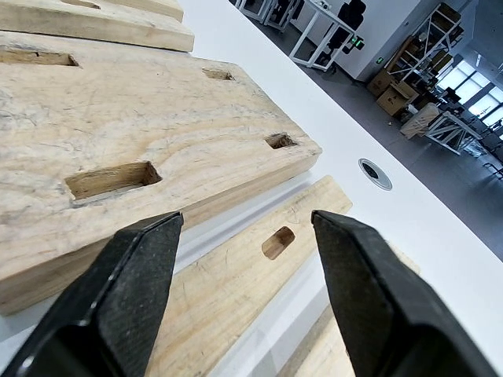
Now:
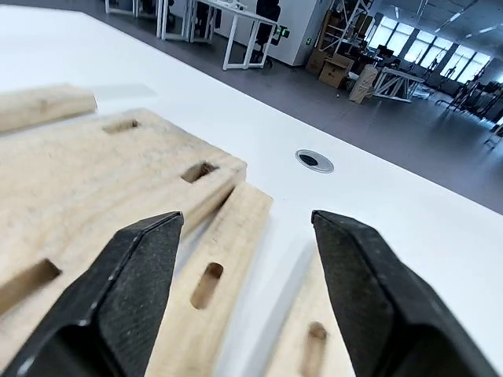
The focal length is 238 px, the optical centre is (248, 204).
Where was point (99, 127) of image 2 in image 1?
[200, 67]
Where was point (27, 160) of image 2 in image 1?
[137, 70]
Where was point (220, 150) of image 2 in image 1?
[300, 129]
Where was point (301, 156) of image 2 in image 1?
[364, 165]
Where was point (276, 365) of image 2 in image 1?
[327, 340]
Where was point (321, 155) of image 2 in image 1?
[381, 171]
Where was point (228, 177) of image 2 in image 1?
[305, 156]
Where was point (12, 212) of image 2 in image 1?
[122, 111]
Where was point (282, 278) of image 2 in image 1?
hidden
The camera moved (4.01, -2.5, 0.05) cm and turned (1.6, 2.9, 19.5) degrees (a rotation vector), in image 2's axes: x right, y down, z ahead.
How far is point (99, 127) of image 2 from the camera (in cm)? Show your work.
In image 1: (200, 67)
Lens distortion: small
Corrected for the turn = (200, 67) rotated by (-1.6, -2.9, -19.5) degrees = (146, 99)
Parallax in x = 146 − 99 = 47 px
Pixels from centre = 146 − 248 = -102 px
Depth = (focal length × move right − pixels from centre × move ahead) ÷ parallax = (238 × 4.01 − (-102) × 0.05) ÷ 47 = (954.38 − (-5.1)) ÷ 47 = 959.48 ÷ 47 = 20.4 cm
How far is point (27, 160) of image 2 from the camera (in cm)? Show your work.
In image 1: (137, 70)
Lens distortion: small
Corrected for the turn = (137, 70) rotated by (-1.6, -2.9, -19.5) degrees = (85, 122)
Parallax in x = 85 − 27 = 58 px
Pixels from centre = 85 − 248 = -163 px
Depth = (focal length × move right − pixels from centre × move ahead) ÷ parallax = (238 × 4.01 − (-163) × 0.05) ÷ 58 = (954.38 − (-8.15)) ÷ 58 = 962.53 ÷ 58 = 16.6 cm
